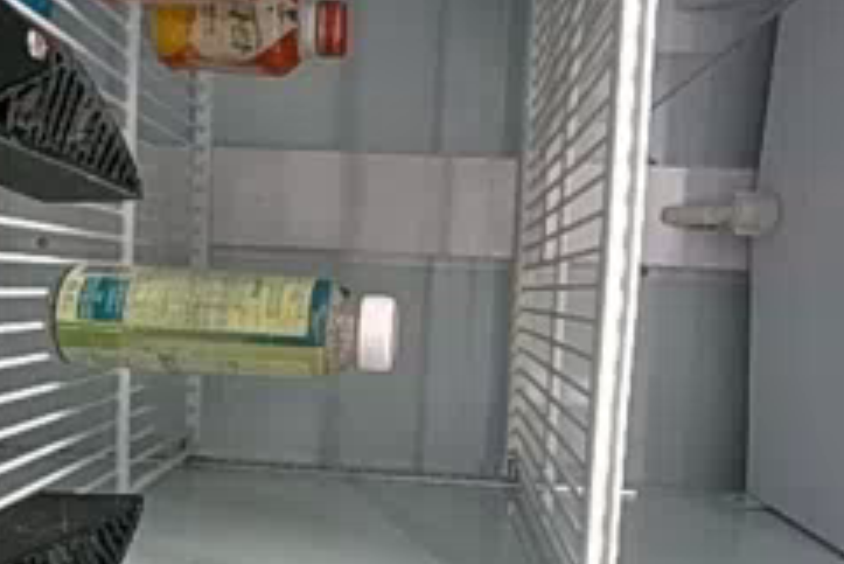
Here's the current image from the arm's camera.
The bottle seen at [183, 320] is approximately 5.2 centimetres in width.
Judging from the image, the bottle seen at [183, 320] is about 17.8 centimetres long.
